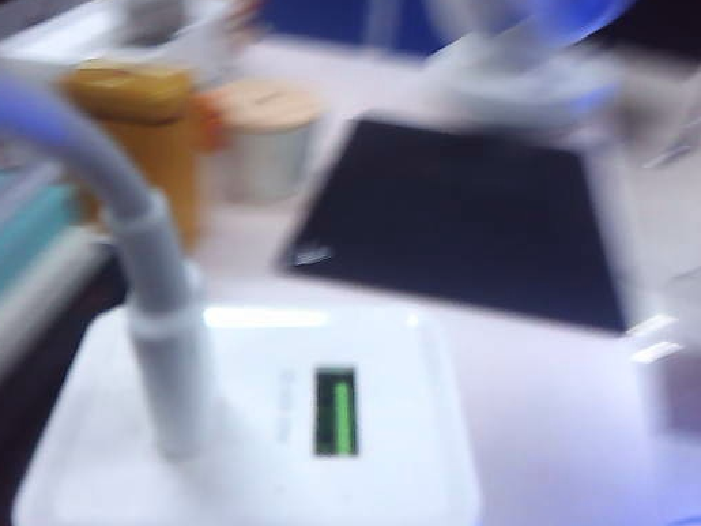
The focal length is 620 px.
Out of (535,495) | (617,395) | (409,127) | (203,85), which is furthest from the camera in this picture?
(409,127)

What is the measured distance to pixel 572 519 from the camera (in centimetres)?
33.0

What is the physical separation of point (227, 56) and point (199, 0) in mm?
61

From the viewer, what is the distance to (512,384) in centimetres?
40.2

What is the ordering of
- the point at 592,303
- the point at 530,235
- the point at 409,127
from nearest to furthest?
1. the point at 592,303
2. the point at 530,235
3. the point at 409,127

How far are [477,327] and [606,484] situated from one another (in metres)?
0.132

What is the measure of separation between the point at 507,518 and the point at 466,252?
0.232 meters

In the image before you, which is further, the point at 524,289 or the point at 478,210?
the point at 478,210

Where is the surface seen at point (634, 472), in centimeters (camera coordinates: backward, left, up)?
(-35.7, -16.1, -11.8)

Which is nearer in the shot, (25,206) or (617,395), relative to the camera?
(25,206)

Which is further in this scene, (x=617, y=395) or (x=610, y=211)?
(x=610, y=211)

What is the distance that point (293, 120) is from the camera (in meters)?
0.507

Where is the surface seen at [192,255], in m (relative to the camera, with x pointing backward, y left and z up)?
(-0.482, 0.124, 0.006)

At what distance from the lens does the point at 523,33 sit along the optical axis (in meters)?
0.695

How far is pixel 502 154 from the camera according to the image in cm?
66.3

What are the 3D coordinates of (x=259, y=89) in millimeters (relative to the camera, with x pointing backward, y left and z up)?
(-553, 82, 157)

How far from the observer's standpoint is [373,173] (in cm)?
60.6

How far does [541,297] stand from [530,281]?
0.064ft

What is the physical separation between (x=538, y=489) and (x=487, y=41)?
1.685 ft

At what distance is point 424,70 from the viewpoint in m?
0.870

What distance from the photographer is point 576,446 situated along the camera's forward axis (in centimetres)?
36.8

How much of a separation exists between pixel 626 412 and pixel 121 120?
0.375m

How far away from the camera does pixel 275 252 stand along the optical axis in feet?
1.625
